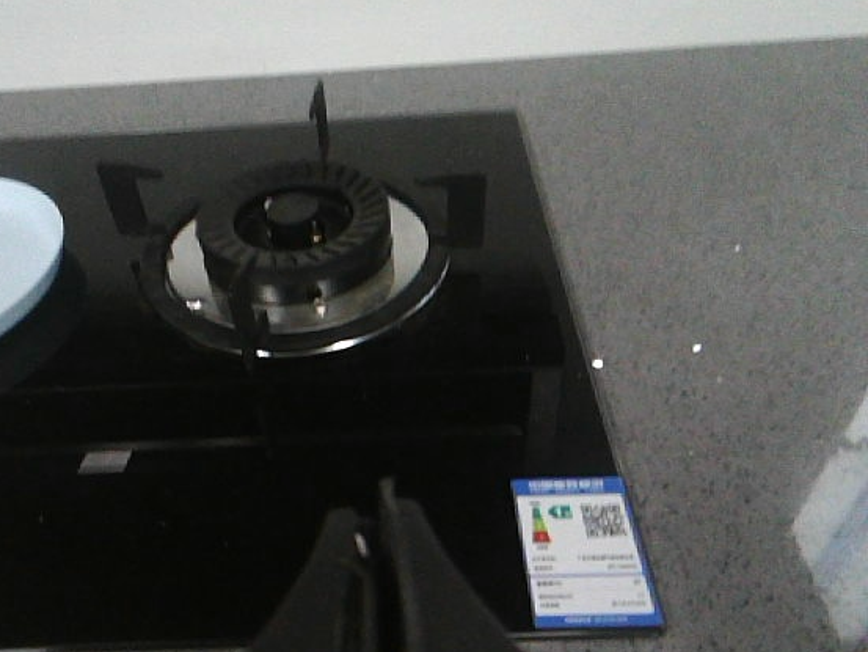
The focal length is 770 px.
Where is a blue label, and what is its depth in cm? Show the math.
Position in the image: (586, 550)
Opposite edges: (525, 559), (642, 548)
Span in the image = √((642 − 525)² + (559 − 548)²) = 118 px
Physical span ≈ 4.6 cm
Distance from the camera = focal length × physical span ÷ span in the image = 770 × 4.6 ÷ 118 = 30.0 cm
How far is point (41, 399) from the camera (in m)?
0.388
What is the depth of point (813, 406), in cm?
36.1
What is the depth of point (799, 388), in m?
0.369
